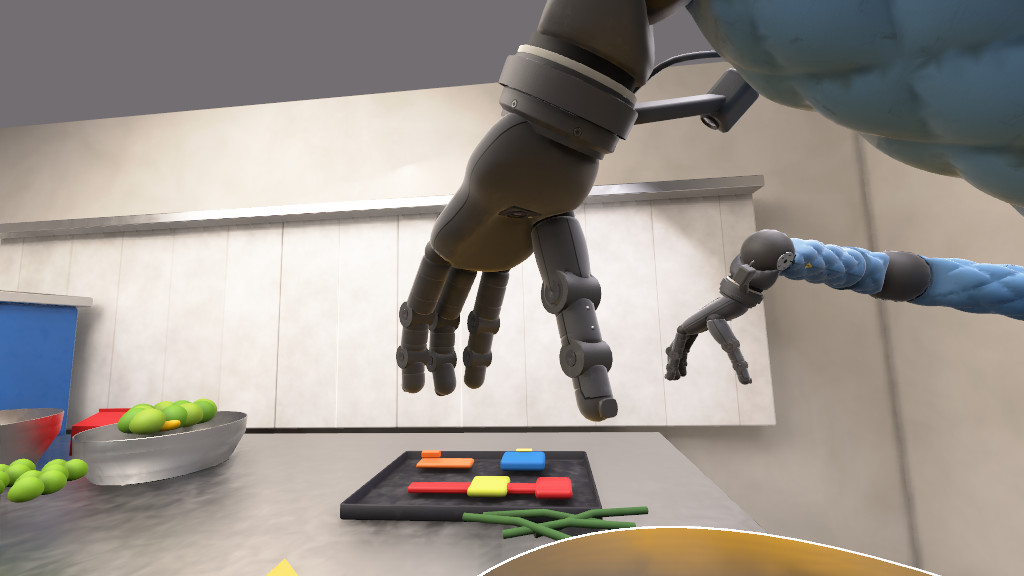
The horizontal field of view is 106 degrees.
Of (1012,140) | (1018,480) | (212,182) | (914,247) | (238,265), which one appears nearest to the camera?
(1012,140)

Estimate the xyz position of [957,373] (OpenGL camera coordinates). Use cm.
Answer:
(165.7, -31.8, -145.9)

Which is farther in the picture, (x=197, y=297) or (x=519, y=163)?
(x=197, y=297)

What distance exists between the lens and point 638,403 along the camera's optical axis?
5.605 ft

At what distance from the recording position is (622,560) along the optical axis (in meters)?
0.418

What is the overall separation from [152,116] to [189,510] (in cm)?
242.1

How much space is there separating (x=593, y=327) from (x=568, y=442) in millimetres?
1430

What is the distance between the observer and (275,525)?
0.886m

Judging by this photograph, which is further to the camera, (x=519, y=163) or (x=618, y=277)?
(x=618, y=277)

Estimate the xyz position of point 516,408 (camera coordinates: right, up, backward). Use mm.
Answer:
(20, -540, -1759)

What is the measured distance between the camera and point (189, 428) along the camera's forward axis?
60.73 inches

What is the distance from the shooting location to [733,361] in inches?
24.50

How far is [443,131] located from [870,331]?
226.6 centimetres

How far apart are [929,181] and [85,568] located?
273.2cm

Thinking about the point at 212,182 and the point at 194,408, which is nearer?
the point at 194,408

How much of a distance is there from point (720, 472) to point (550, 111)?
81.40 inches

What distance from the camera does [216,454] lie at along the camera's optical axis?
130.5 cm

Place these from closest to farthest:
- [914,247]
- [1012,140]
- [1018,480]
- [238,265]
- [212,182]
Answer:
[1012,140], [1018,480], [914,247], [238,265], [212,182]

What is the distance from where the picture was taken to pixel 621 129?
0.556ft

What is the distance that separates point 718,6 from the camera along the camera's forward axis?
0.454ft

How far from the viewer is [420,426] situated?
1794 mm

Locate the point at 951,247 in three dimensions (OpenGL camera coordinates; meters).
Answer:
(1.639, 0.151, -1.462)

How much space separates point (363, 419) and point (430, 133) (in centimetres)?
149.0
